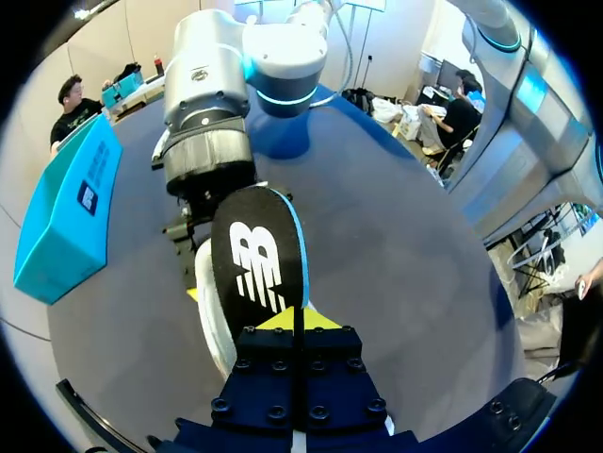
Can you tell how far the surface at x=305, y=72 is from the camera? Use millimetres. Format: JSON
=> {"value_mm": 183}
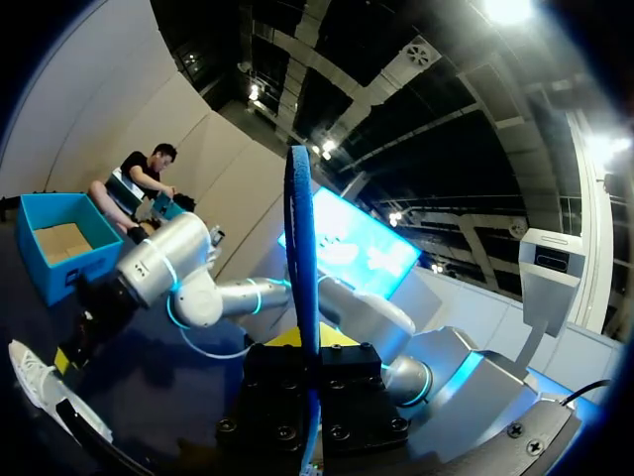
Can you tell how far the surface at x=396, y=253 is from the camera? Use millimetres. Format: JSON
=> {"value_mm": 1485}
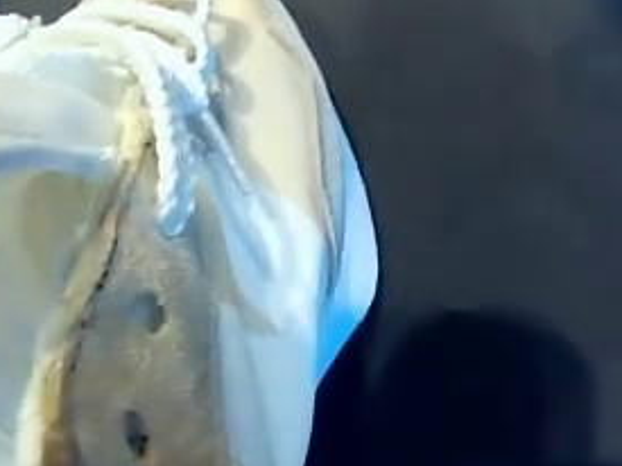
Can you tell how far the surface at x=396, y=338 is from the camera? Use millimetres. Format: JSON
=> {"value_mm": 147}
